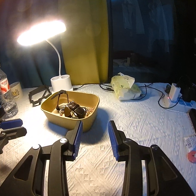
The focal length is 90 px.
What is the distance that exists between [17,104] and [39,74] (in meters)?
0.212

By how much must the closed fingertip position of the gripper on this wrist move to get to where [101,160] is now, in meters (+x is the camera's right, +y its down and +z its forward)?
(0.010, 0.088, 0.029)

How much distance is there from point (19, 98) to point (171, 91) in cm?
70.6

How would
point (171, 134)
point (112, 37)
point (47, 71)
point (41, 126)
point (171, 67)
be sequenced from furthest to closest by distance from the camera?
1. point (171, 67)
2. point (47, 71)
3. point (112, 37)
4. point (41, 126)
5. point (171, 134)

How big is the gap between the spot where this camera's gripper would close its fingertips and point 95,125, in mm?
119

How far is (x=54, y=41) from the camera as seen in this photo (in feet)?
1.155

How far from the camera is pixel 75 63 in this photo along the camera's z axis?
402 mm

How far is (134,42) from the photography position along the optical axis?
0.402m

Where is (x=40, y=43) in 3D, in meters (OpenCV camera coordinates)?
(-0.279, -0.273, 0.334)

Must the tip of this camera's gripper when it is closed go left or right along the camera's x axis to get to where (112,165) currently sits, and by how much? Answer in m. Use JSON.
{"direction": "right", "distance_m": 0.031}

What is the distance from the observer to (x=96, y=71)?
42.6 centimetres

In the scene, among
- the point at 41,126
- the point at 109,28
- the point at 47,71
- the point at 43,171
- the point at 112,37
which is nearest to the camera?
the point at 43,171

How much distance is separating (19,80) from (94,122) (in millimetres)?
568

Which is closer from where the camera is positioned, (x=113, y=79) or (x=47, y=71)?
(x=113, y=79)

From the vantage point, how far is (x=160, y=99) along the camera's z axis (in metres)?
0.329

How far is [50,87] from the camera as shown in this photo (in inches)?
18.24

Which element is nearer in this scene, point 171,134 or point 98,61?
point 171,134

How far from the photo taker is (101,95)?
1.220 feet

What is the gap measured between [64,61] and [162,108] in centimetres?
48.4

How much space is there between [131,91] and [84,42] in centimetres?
26.8

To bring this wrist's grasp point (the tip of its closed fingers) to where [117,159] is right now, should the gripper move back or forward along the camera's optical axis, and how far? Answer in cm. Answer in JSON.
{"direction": "back", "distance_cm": 6.2}

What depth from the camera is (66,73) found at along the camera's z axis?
45.1cm

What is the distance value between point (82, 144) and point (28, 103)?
32.9cm

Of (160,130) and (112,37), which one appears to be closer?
(160,130)

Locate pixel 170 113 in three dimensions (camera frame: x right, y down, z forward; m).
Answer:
(0.262, 0.053, 0.254)

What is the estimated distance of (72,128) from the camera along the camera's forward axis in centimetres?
21.8

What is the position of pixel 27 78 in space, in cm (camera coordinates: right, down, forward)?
(-43.3, -12.1, 43.8)
